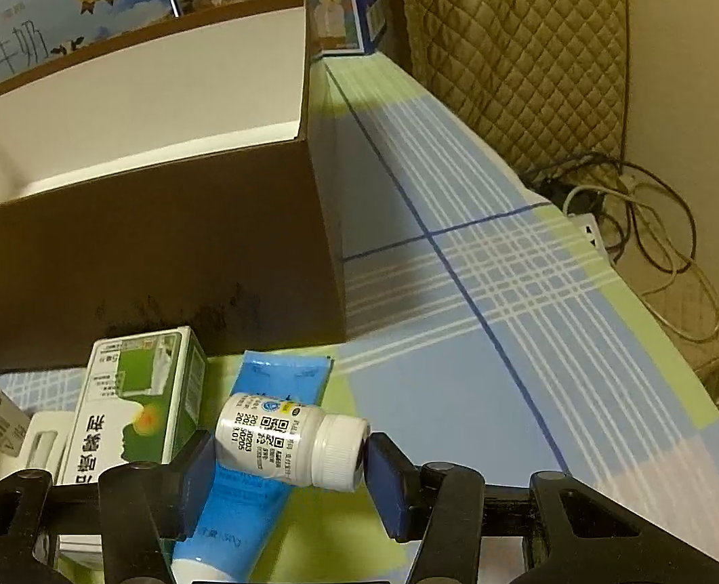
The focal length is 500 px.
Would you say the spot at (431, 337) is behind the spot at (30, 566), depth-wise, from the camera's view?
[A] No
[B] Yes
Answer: B
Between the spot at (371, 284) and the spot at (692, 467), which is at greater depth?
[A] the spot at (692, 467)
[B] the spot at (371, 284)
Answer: B
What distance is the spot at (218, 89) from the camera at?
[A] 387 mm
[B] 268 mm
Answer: A
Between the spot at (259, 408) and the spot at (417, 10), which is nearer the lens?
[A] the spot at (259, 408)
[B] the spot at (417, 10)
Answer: A
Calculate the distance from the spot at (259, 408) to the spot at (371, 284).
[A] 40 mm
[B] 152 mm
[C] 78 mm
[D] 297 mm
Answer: B
